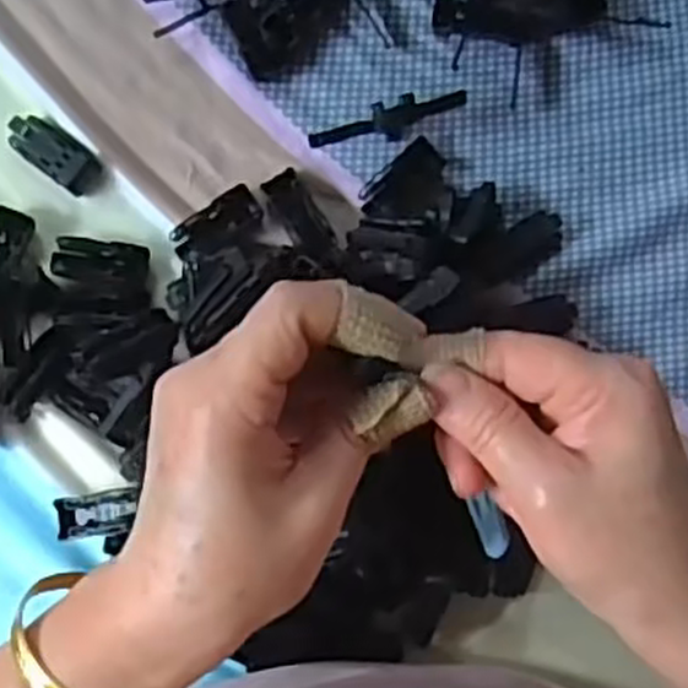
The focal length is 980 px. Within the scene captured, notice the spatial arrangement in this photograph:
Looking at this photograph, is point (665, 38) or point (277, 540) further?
point (665, 38)

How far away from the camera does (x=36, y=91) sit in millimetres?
500

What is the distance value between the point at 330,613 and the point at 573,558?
209mm

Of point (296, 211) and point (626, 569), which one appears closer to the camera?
point (626, 569)

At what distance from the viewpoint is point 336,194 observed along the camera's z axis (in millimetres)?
504

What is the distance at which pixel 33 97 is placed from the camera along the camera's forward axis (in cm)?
50.0

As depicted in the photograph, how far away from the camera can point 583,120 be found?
1.686ft

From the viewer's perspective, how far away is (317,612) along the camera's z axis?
0.464 m

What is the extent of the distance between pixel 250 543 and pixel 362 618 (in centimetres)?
22.0

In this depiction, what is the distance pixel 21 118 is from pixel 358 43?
179mm

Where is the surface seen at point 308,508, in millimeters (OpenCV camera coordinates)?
(-10, 46, 275)

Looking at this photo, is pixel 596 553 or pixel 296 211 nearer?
pixel 596 553

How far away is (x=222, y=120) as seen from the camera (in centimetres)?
50.5

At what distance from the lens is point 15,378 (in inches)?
18.97

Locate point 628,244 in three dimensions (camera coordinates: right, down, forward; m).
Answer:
(0.149, -0.052, 0.511)

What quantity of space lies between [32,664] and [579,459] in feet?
0.555

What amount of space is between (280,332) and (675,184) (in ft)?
1.073

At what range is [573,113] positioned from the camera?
0.513 m

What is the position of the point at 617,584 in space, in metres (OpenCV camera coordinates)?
(0.076, 0.067, 0.276)

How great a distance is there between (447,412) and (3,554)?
0.950 feet

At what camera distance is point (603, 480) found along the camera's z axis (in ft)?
0.899
